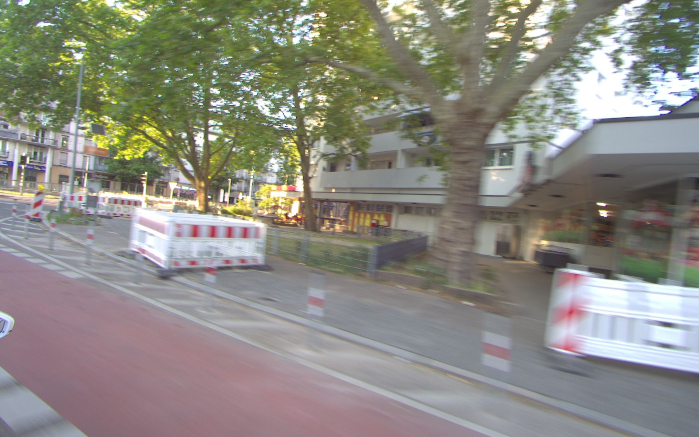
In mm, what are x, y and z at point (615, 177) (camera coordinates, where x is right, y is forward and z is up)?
(5608, 7631, 1027)

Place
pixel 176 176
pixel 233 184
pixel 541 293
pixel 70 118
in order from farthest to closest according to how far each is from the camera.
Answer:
pixel 233 184 → pixel 176 176 → pixel 70 118 → pixel 541 293

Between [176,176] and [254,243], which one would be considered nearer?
[254,243]

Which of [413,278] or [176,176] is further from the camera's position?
[176,176]

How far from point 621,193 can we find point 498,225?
9818 mm

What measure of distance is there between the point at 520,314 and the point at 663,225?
3664 mm

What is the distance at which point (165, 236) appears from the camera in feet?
24.0

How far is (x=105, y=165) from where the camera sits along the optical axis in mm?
64549

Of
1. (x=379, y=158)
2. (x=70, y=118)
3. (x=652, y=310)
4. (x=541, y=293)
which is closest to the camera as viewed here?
(x=652, y=310)

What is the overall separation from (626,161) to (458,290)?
3727 mm

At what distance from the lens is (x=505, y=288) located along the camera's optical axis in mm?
8757

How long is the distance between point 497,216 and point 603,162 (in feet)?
49.9

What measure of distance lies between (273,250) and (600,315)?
29.1 ft

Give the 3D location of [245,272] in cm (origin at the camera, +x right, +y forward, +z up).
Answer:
(-238, 814, -97)

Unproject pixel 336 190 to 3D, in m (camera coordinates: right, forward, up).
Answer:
(-1.39, 33.41, 3.42)

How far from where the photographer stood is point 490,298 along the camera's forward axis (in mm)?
7124

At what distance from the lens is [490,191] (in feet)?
69.4

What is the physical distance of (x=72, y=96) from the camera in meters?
21.5

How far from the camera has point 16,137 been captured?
53734mm

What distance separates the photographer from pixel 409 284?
319 inches

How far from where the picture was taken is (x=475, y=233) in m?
7.83

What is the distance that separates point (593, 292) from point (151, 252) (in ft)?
26.2

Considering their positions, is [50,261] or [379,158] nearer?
[50,261]
